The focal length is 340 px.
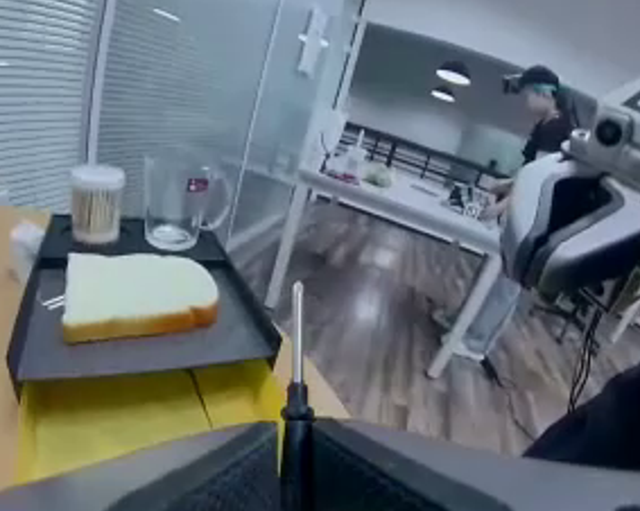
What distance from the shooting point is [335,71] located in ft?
9.61

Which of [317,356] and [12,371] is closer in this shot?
[12,371]

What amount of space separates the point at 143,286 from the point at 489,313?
1800 millimetres

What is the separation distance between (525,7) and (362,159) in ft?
9.18

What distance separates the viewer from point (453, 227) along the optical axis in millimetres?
1322

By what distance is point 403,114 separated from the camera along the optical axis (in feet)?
14.14

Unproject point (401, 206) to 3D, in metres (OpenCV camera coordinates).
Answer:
(0.332, -0.196, 1.366)

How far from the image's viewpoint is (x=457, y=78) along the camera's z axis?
3874mm

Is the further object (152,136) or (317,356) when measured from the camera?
(317,356)

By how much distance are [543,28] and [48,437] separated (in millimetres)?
4014

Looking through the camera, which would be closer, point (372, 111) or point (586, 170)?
point (586, 170)

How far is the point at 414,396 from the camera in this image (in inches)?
54.37

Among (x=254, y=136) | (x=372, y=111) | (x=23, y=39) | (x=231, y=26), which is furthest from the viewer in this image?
(x=372, y=111)

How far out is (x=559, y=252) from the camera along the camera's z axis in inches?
5.95

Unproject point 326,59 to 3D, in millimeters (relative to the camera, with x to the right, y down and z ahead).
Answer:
(80, -1633, 2599)

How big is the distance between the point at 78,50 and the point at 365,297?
179.9 centimetres

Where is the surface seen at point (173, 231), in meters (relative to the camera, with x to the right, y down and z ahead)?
(-0.167, -0.027, 0.365)

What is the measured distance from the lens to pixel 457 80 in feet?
12.75

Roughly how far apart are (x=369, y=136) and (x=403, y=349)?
3.09m

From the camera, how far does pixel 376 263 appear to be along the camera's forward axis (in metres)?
2.51

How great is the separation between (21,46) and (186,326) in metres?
0.85

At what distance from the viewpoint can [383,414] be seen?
4.098ft

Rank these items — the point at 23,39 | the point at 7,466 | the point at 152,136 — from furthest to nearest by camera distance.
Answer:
1. the point at 152,136
2. the point at 23,39
3. the point at 7,466
